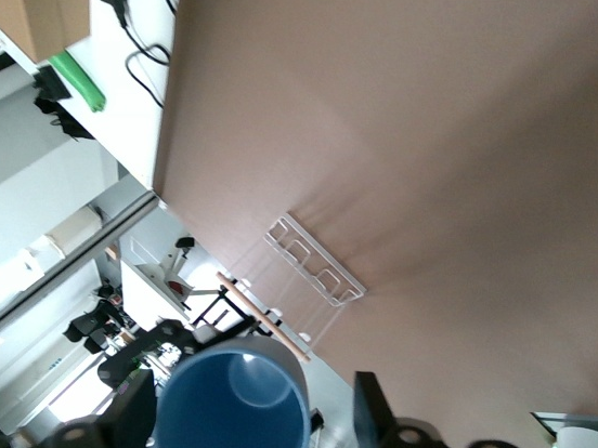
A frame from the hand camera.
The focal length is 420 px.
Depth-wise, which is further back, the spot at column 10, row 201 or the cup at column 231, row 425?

The spot at column 10, row 201.

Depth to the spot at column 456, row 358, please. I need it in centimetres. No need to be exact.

Depth: 80cm.

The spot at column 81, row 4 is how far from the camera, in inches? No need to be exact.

Approximately 31in.

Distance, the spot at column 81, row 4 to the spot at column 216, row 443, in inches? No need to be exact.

It's about 33in.

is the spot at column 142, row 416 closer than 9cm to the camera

no

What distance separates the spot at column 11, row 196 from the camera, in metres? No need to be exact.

Its depth is about 2.30m.

